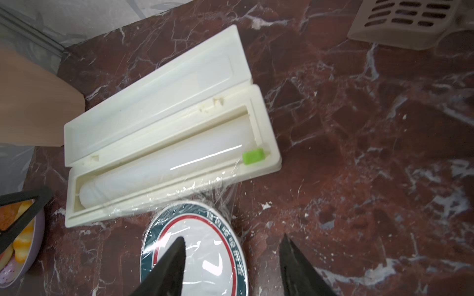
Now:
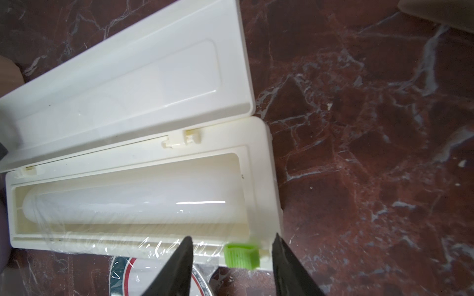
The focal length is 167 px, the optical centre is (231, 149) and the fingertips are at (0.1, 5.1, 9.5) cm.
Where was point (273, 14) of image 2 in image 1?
[273, 46]
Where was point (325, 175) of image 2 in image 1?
[319, 138]
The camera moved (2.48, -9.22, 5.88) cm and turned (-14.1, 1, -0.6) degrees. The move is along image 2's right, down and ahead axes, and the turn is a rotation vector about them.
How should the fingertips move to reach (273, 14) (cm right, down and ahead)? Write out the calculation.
Match in image 1: (273, 46)
Lens distortion: small, but non-square pixels can throw off triangulation
Depth ≈ 17.5 cm
Right of the camera ≈ 4.4 cm
Down from the camera ≈ -13.2 cm
From the fingertips = (right, down, depth) - fingertips = (4.4, -13.2, 17.5) - (0.1, 5.1, 9.5) = (4.3, -18.3, 8.0) cm
Between the fingers? no
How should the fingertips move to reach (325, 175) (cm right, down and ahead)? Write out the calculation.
Match in image 1: (319, 138)
Lens distortion: small
Corrected for the turn = (319, 138) rotated by (14.1, -1, 0.6) degrees = (320, 96)
Disparity in y = 96 - 175 = -79 px
Pixels from centre = 96 - 149 = -53 px
Depth = (focal length × move down - pixels from centre × move ahead) / disparity = (167 × (-9.22) - (-53) × 5.88) / (-79) = (-1539.74 - (-311.64)) / (-79) = -1228.1 / (-79) = 15.5 cm
Right of the camera ≈ 8.8 cm
Down from the camera ≈ 2.3 cm
From the fingertips = (right, down, depth) - fingertips = (8.8, 2.3, 15.5) - (0.1, 5.1, 9.5) = (8.7, -2.8, 6.0) cm
Between the fingers? no
